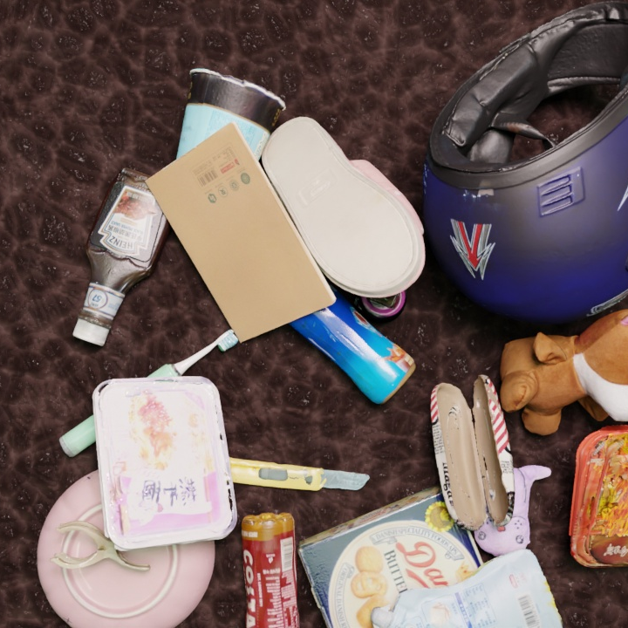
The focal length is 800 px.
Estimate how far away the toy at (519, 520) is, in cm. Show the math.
Edges: (546, 467), (491, 554)
Physical span: about 11.3 cm
Apparent span = sqrt((546 - 491)^2 + (554 - 467)^2) = 103 px
Distance = focal length * physical span / apparent span = 800 * 11.3 / 103 = 87.8 cm
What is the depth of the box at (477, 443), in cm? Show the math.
Edges: (477, 377), (502, 528)
Physical span: about 16.3 cm
Apparent span = sqrt((502 - 477)^2 + (528 - 377)^2) = 153 px
Distance = focal length * physical span / apparent span = 800 * 16.3 / 153 = 85.2 cm
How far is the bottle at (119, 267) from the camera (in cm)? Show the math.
Edges: (147, 176), (82, 340)
Physical span: about 19.7 cm
Apparent span = sqrt((147 - 82)^2 + (340 - 176)^2) = 176 px
Distance = focal length * physical span / apparent span = 800 * 19.7 / 176 = 89.5 cm
